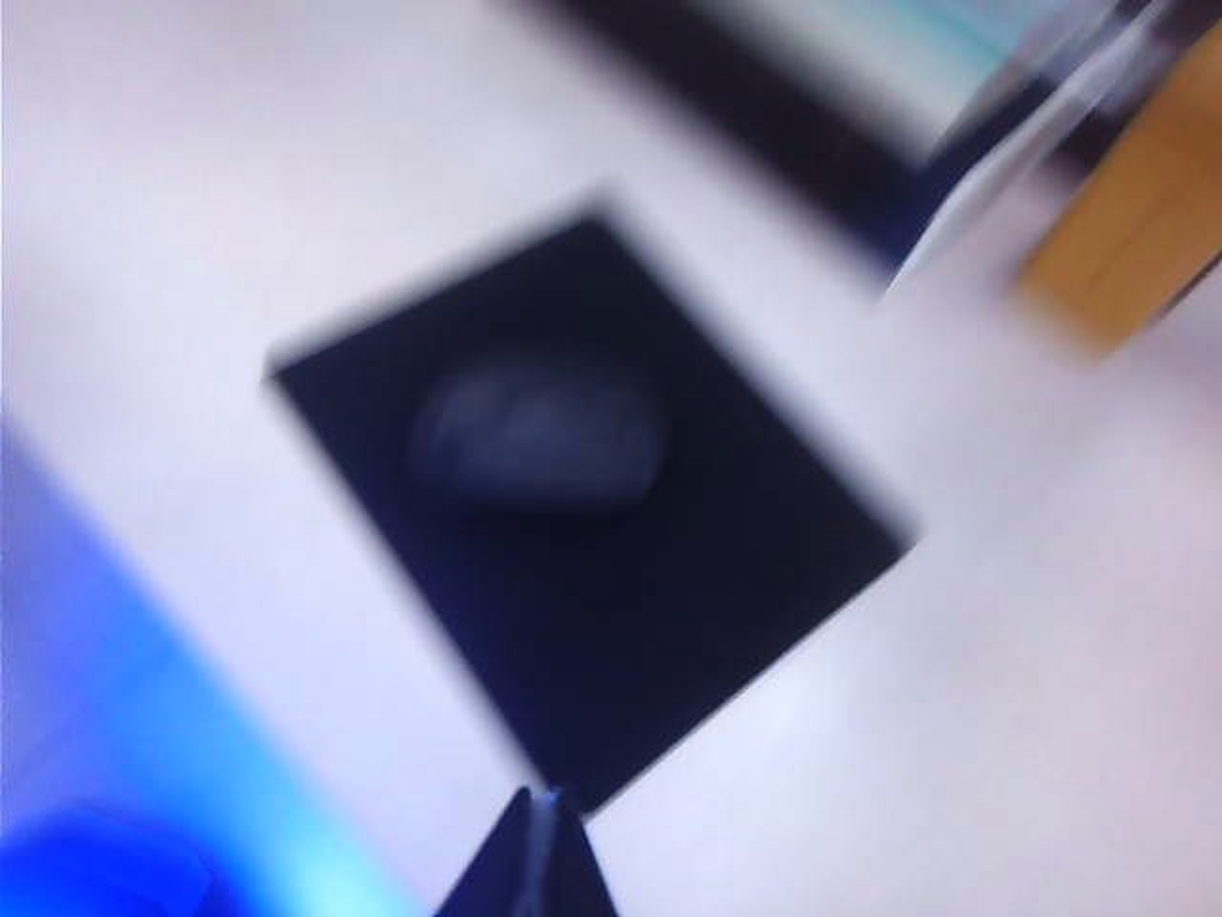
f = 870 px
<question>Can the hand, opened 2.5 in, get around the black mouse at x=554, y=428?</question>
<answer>Nope</answer>
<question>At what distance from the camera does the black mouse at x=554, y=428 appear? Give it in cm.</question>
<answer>33.1</answer>
